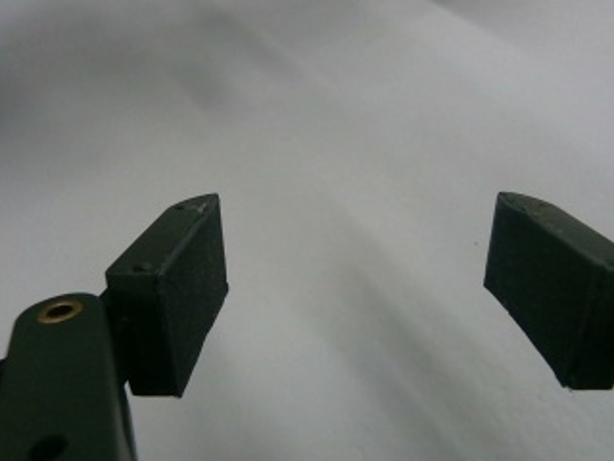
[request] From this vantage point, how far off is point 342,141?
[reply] around 20.0 centimetres
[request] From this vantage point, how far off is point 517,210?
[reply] around 8.9 centimetres
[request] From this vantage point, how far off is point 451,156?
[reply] around 18.6 centimetres
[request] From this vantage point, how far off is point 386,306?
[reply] around 15.6 centimetres
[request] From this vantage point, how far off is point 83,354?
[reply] around 6.1 centimetres
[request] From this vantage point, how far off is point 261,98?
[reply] around 22.2 centimetres
